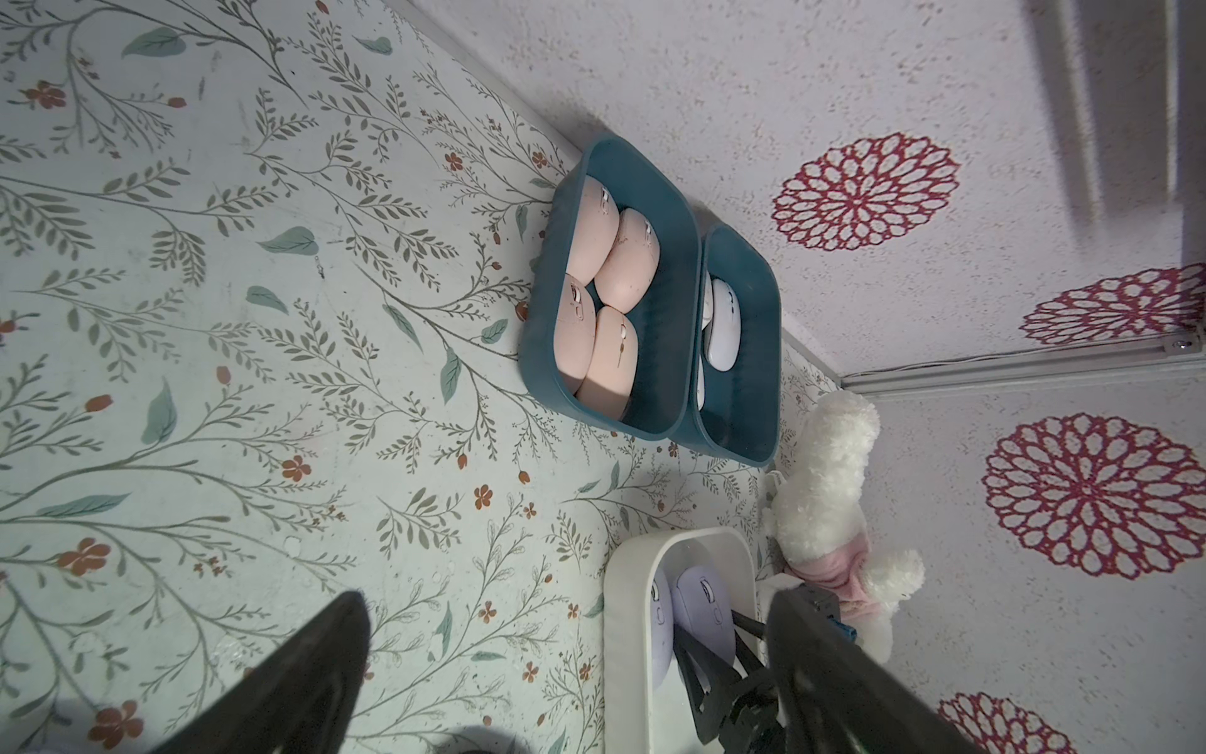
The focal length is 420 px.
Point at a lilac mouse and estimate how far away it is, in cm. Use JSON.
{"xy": [701, 592], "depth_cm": 40.2}
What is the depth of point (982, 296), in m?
0.581
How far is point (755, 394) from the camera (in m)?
0.526
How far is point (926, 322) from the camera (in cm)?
65.4
